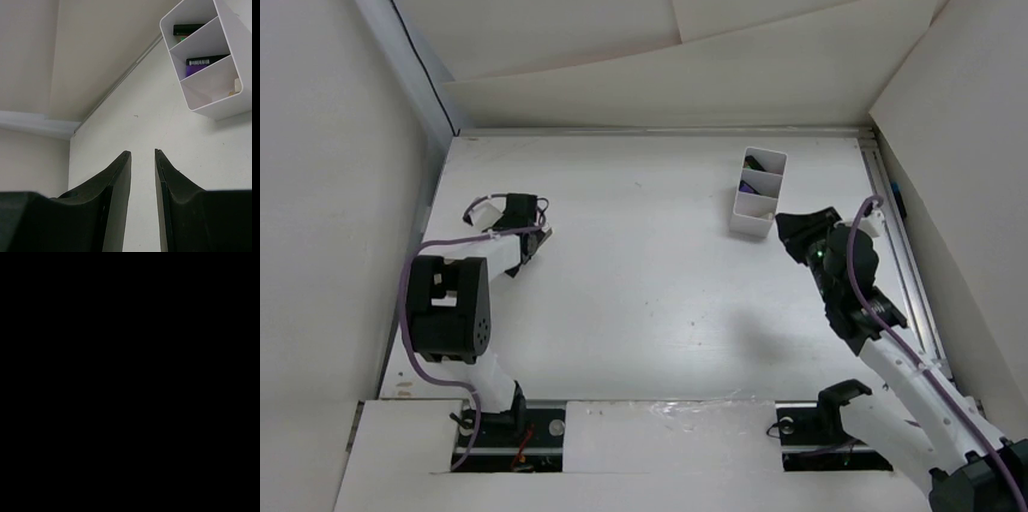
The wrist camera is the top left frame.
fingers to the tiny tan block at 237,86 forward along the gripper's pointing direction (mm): 139
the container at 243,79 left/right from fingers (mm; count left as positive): -129
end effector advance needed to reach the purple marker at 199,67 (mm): 201
